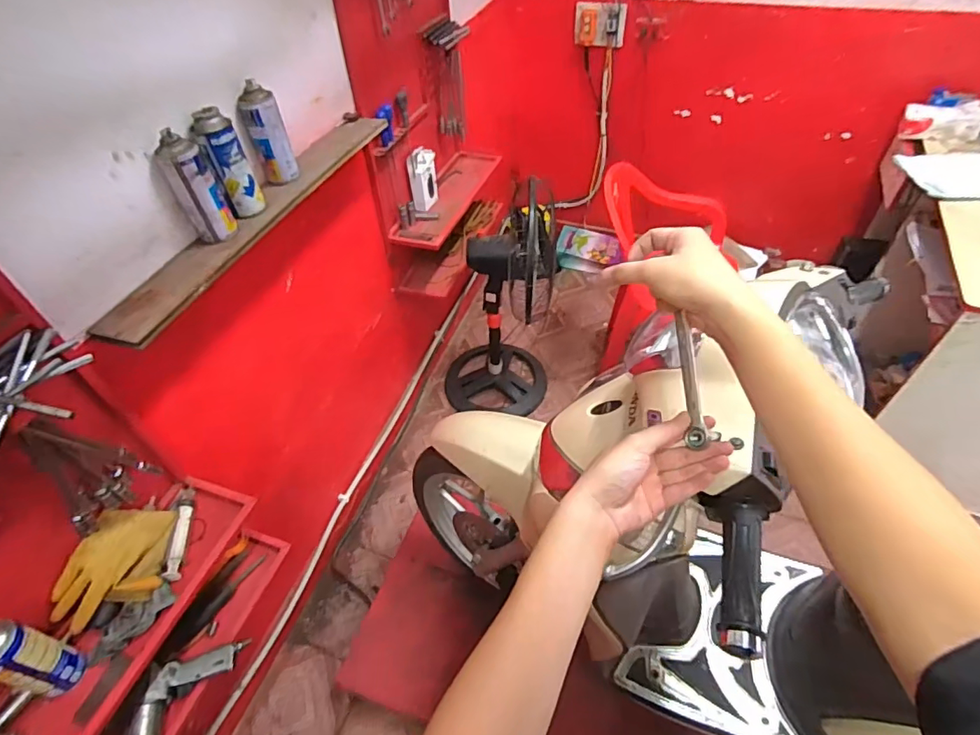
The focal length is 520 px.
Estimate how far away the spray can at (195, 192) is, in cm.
85.4
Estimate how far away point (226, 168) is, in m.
0.881
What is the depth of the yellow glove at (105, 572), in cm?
84.1
